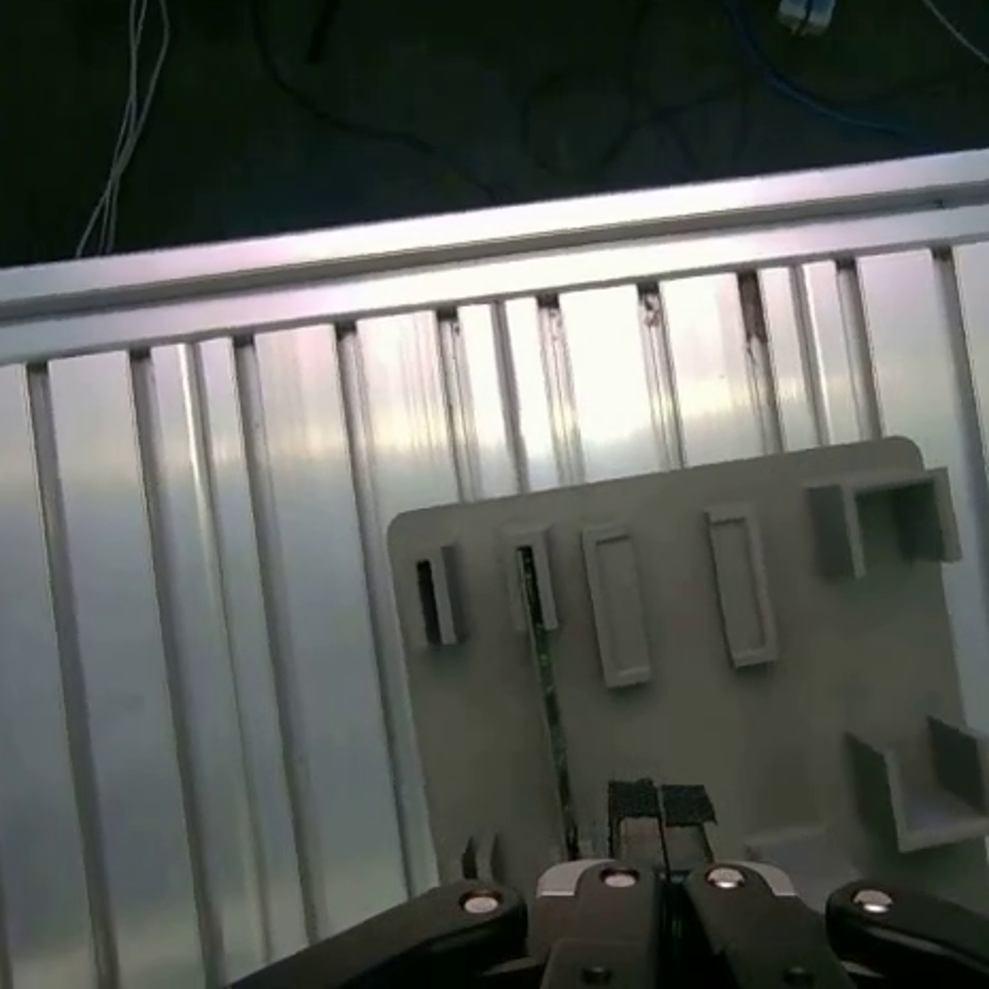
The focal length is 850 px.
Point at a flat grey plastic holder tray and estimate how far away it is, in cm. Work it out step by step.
Pixel: (770, 760)
Opposite edges: (421, 752), (953, 669)
Apparent size = √((953 − 421)² + (752 − 669)²) = 538 px
Real size ≈ 20.4 cm
Depth = focal length × real size / apparent size = 850 × 20.4 / 538 = 32.2 cm
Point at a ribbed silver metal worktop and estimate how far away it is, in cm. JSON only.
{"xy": [132, 607], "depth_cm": 32.0}
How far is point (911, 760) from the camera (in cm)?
31.8
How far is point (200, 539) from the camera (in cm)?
32.2
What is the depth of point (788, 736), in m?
0.317
